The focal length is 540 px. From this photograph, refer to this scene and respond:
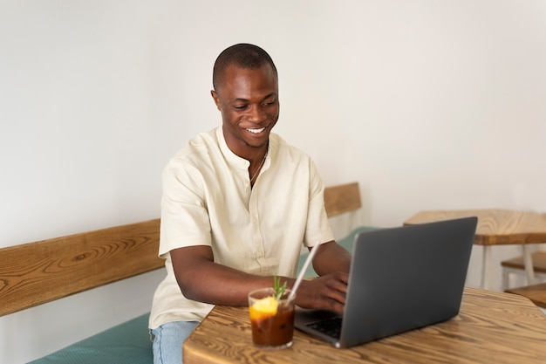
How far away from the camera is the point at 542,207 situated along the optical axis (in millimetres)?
3289

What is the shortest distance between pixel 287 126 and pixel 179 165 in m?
1.88

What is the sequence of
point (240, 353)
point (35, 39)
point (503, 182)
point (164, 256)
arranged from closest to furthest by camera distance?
point (240, 353)
point (164, 256)
point (35, 39)
point (503, 182)

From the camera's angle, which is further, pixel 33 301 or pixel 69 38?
pixel 69 38

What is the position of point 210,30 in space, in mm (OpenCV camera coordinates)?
(-324, -783, 2781)

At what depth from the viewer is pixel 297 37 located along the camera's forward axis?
3.49 m

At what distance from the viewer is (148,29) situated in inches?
95.9

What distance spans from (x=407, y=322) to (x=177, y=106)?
1803 mm

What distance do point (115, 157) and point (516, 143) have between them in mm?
2423

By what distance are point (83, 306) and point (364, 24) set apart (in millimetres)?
2664

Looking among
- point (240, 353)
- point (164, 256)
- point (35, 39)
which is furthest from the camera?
point (35, 39)

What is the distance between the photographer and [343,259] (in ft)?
5.19

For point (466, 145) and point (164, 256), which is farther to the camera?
point (466, 145)

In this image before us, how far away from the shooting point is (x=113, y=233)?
6.69 feet

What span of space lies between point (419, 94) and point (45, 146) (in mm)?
2477

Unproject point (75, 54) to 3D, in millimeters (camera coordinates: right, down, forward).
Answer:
(-792, -510, 2146)

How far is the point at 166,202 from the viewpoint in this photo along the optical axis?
1.52 metres

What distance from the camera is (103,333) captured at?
191 centimetres

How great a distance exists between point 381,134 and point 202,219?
2.53 metres

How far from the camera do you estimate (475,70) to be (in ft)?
11.2

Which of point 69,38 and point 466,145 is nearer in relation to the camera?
point 69,38

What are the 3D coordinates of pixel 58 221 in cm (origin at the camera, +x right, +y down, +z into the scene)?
(-85, 15, 211)

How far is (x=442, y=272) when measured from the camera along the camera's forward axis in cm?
107
